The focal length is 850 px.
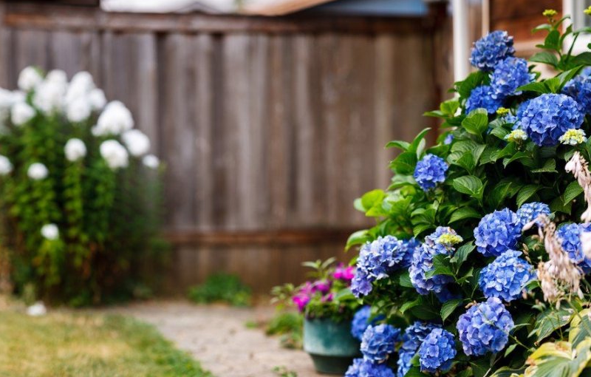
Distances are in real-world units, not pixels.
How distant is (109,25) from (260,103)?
4.09ft

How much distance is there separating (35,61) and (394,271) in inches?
158

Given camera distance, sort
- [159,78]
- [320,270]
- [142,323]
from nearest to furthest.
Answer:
[320,270] < [142,323] < [159,78]

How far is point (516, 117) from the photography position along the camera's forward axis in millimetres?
3327

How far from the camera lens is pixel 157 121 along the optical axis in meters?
6.51

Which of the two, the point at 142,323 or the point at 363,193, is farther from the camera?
the point at 363,193

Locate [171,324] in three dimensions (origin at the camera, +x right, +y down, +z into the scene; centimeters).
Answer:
(-81, 88, 557)

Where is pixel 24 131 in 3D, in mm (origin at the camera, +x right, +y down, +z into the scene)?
(-1838, -383, 5924)

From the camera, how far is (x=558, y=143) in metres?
3.21

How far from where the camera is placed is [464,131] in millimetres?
3553

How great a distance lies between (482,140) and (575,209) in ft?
1.53

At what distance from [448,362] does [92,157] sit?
3575 mm

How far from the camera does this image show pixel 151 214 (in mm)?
6398

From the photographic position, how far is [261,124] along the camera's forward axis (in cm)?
661

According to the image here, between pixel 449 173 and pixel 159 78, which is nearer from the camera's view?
pixel 449 173

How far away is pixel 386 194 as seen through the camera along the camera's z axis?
377 centimetres

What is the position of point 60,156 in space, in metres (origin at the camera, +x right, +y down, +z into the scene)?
(-1.59, -0.22, 5.89)

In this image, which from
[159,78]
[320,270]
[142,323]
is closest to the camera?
[320,270]

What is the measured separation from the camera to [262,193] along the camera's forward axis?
6595mm

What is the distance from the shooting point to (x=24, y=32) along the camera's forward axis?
6.39 m

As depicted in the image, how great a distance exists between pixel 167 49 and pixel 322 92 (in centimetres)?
122

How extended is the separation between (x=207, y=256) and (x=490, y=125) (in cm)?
354
